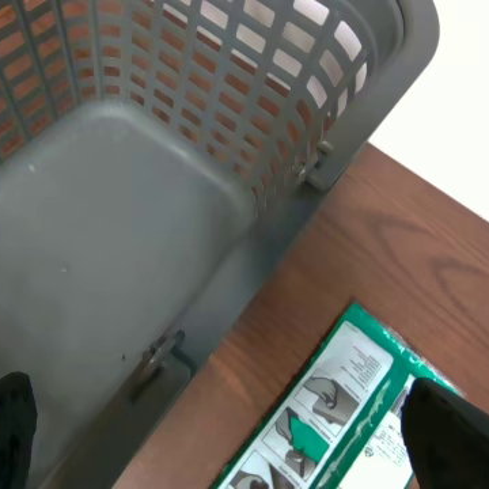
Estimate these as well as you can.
Pushing it toward the image centre, which direction does the green pack at pixel (325, 443) go: left or right?
Options: right | left
left
Would the green pack at pixel (325, 443) have to move leftward in the picture to reach its centre?
Options: no | yes
yes
